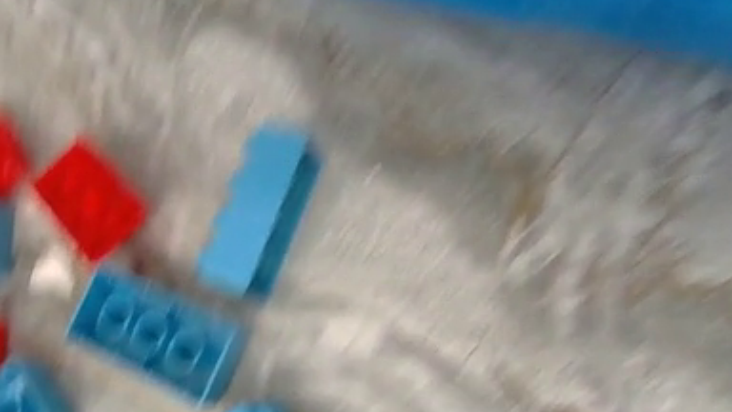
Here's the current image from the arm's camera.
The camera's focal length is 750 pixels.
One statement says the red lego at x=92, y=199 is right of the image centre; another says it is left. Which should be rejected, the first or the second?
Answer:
the first
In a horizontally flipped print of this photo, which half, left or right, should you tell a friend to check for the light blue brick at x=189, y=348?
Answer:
right
